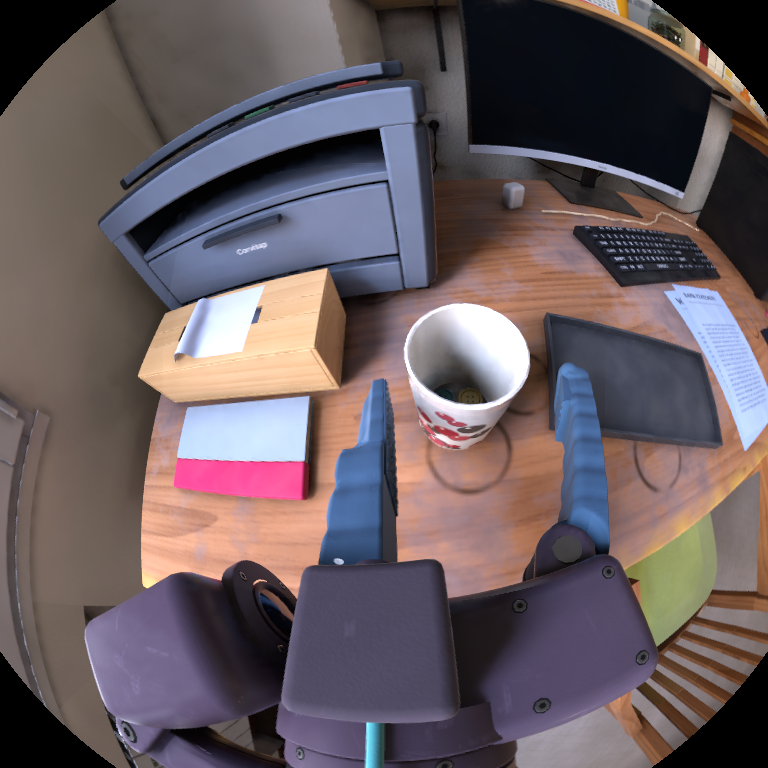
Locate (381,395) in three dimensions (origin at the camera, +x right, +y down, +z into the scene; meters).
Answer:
(-0.002, 0.007, 0.174)

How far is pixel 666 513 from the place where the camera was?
0.165 meters

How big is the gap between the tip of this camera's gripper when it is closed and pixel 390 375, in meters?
0.092

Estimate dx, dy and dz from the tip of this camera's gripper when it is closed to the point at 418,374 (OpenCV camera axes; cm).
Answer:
(2.2, -1.8, 1.5)

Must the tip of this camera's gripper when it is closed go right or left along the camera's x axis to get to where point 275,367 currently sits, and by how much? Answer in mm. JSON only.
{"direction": "left", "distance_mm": 108}

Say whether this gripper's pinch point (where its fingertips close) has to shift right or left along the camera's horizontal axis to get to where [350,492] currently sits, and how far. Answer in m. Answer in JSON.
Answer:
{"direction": "left", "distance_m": 0.018}

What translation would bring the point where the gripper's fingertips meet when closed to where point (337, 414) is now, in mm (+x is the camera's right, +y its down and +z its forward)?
(-52, 20, 78)

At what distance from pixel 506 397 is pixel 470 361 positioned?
9.2cm

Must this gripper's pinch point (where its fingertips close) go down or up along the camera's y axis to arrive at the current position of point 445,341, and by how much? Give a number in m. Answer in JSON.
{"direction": "up", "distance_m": 0.044}

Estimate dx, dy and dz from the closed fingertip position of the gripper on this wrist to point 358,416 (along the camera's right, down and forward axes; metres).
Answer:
(-0.030, 0.021, 0.073)

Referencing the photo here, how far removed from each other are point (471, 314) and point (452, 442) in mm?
101

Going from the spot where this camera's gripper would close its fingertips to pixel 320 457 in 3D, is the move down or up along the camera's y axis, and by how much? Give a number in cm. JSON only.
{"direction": "down", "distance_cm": 6.0}

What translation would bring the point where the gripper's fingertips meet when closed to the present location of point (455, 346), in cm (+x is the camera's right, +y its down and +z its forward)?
(5.3, -4.2, 2.0)

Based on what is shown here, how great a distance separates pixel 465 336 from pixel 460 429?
0.243 feet

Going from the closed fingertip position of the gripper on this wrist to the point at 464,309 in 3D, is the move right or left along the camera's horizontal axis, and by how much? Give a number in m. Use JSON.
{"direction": "right", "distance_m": 0.051}

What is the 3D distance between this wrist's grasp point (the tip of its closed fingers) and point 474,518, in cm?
12.7

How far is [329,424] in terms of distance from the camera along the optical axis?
0.909 ft

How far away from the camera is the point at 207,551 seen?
0.738 ft

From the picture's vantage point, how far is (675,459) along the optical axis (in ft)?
0.612

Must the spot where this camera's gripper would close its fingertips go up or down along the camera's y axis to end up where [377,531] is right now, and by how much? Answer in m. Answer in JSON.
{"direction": "down", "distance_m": 0.040}
